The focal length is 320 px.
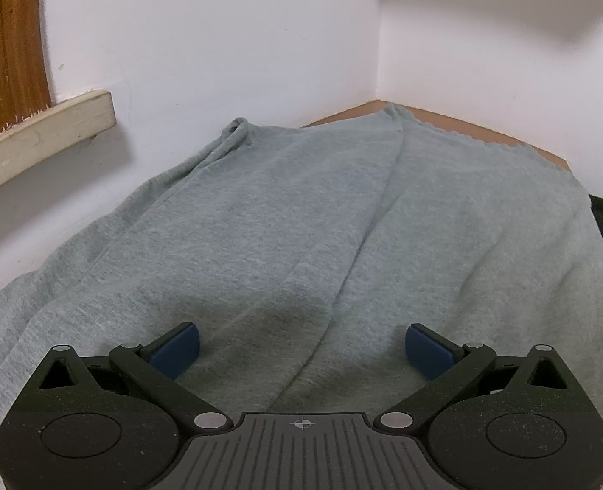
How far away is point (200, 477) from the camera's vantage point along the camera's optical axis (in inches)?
1.61

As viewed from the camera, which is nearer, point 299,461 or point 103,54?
point 299,461

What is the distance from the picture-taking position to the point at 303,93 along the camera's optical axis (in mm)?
387

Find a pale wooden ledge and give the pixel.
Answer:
(33,138)

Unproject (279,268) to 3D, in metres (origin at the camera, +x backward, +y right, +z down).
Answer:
(-0.175, -0.012, 0.013)

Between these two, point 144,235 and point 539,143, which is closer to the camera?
point 144,235

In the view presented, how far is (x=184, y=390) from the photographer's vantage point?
70 mm

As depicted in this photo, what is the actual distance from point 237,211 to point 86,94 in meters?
0.144

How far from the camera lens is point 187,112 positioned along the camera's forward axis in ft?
0.856

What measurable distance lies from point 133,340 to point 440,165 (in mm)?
312

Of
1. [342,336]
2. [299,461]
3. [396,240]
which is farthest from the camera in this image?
[396,240]

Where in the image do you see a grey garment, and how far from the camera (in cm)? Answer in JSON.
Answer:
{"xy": [296, 232], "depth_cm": 20.2}

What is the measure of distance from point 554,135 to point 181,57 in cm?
60.9

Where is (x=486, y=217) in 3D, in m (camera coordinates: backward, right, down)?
(-0.223, 0.151, -0.023)

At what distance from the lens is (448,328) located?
0.144 metres

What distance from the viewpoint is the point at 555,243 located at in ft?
0.646

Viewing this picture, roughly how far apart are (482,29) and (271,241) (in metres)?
0.545

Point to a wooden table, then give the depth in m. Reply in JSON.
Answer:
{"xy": [457, 124], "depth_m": 0.483}

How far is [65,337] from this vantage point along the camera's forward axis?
125 millimetres

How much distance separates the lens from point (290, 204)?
227mm
